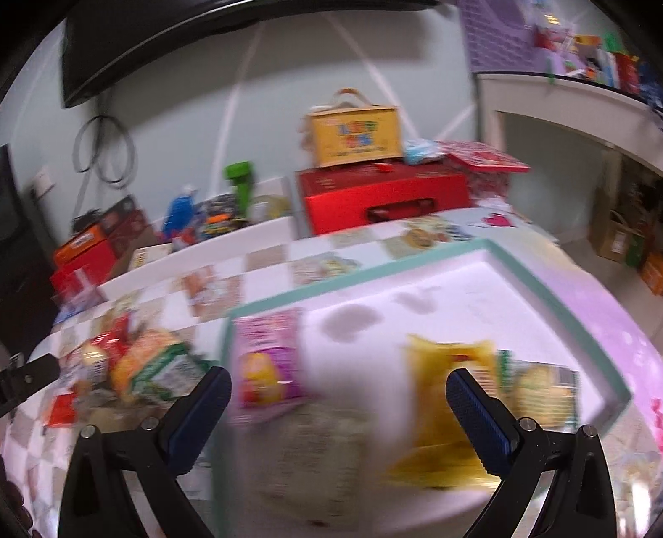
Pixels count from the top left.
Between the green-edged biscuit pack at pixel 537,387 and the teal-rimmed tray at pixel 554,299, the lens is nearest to the green-edged biscuit pack.
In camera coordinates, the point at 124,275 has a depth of thirty-six centimetres.
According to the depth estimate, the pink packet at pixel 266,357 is seventeen centimetres from the camera.
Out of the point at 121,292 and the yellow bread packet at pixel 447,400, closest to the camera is the yellow bread packet at pixel 447,400.
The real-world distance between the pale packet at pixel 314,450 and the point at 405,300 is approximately sixteen centimetres.
